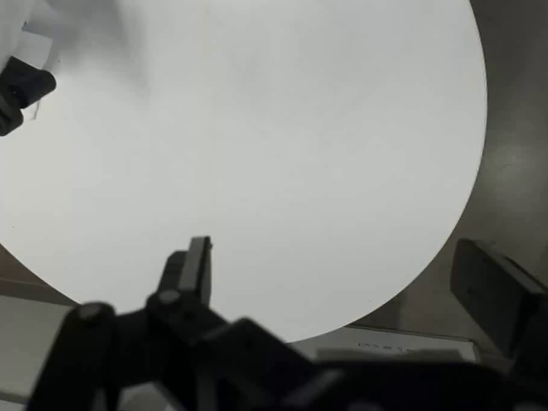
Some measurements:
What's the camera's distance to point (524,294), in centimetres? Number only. 13.0
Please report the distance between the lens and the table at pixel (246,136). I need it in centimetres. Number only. 65.7
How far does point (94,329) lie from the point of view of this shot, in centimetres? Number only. 10.0
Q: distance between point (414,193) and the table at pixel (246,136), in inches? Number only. 10.4
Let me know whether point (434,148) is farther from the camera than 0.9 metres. No
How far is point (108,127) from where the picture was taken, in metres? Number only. 0.685
